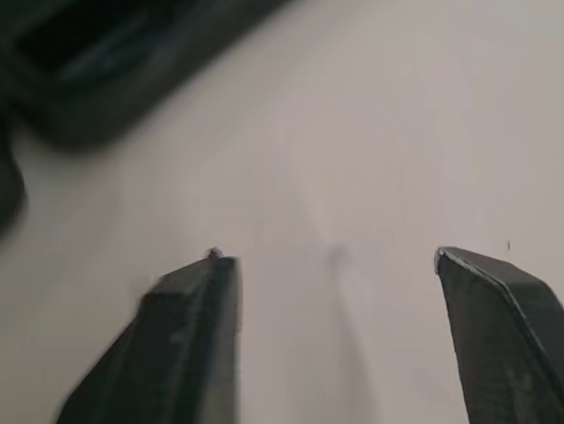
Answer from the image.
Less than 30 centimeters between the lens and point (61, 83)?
Yes.
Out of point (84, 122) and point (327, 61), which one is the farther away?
Point (327, 61).
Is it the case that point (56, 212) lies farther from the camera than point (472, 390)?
Yes.
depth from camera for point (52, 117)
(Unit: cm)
Around 14.0 centimeters.
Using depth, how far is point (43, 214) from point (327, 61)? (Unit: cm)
Around 10.4 centimeters.
